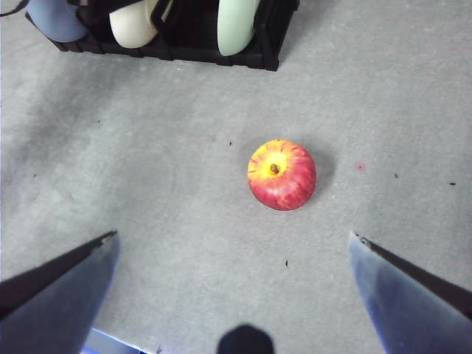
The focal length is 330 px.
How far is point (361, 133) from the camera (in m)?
0.383
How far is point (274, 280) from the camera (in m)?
0.349
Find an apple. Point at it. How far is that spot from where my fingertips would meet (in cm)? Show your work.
Where the fingertips would meet: at (241, 240), depth: about 13.4 cm
Apple: at (281, 167), depth: about 33.2 cm
Forward = object depth - fingertip depth = 33.2 - 13.4 = 19.8 cm
Right of the fingertips: about 4.0 cm
Down from the fingertips: about -3.4 cm
Total distance = sqrt(forward^2 + right^2 + down^2) = sqrt(19.8^2 + 4.0^2 + (-3.4)^2) = 20.5 cm
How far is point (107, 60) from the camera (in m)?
0.544
